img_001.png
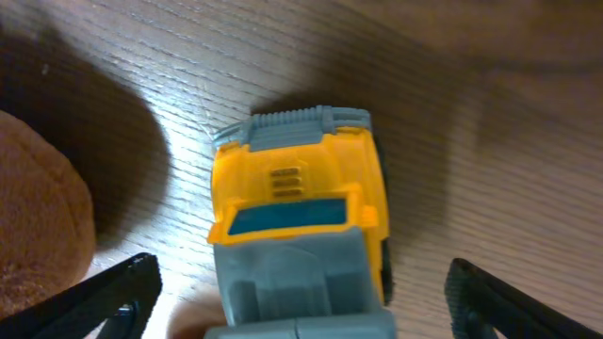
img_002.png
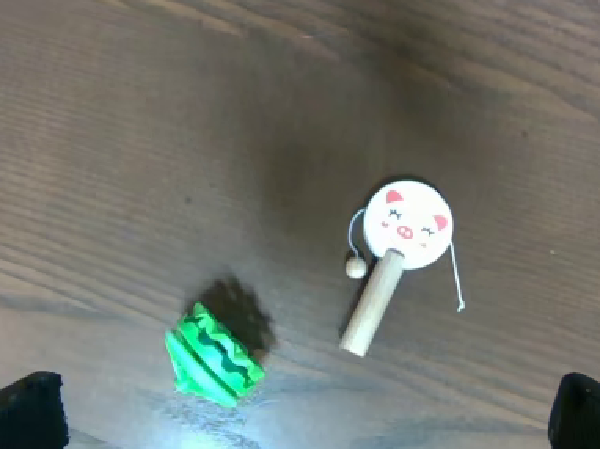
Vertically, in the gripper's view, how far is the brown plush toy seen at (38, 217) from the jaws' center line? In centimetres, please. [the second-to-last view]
Up: 1.3 cm.

